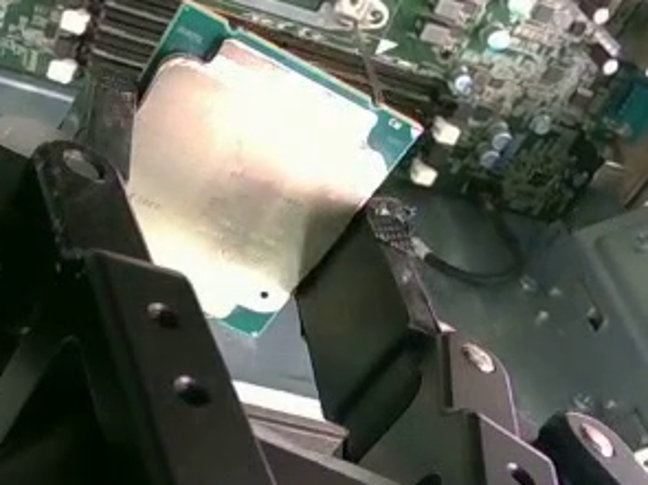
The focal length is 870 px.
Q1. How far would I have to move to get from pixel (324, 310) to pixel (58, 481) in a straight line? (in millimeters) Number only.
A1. 84

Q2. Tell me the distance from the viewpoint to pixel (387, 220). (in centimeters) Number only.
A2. 15.6

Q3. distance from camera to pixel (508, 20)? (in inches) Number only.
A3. 13.3

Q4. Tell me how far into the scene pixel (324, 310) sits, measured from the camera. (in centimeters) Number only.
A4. 15.3

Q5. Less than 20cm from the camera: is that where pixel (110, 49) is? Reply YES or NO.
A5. NO

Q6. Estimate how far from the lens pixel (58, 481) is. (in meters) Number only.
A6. 0.072

